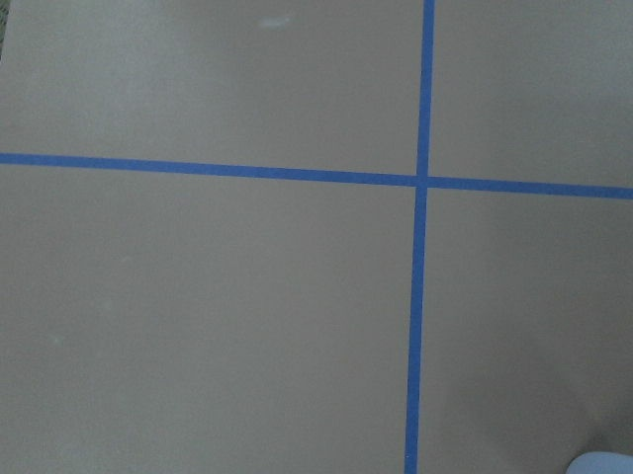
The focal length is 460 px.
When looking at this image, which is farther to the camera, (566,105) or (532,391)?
(566,105)

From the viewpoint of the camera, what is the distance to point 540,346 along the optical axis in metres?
0.378

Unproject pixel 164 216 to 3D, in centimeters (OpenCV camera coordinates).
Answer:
(-13.4, -2.0, 40.4)

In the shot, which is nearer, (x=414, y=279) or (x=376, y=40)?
(x=414, y=279)

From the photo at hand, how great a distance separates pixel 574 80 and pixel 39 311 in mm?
512

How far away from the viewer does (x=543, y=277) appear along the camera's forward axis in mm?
386

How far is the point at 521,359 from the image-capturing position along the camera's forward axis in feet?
1.235

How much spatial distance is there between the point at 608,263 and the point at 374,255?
19.6 cm

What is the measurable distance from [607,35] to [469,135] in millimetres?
161

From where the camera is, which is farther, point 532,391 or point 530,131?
point 530,131

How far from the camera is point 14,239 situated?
1.328 ft

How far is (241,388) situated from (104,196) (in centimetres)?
20.7

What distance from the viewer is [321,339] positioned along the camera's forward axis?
1.261 feet

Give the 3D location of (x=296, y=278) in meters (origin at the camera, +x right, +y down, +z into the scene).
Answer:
(-0.018, 0.034, 0.392)

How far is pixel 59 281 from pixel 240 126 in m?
0.208

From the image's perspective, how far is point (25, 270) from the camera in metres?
0.401

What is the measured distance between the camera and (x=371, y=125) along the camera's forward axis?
410 millimetres

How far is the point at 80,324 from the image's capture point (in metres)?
0.392

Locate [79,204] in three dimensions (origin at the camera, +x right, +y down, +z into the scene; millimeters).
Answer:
(-210, -31, 408)

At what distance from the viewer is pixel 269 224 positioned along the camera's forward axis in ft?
1.312

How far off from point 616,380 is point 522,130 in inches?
8.74
